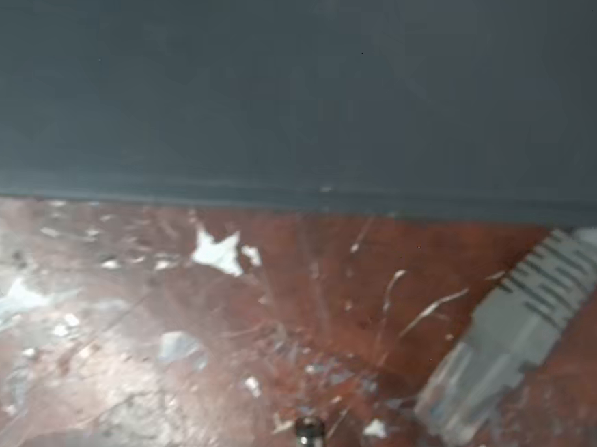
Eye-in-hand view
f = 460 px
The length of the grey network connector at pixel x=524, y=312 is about 0.045 meters.
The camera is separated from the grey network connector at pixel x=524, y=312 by 0.087 meters.
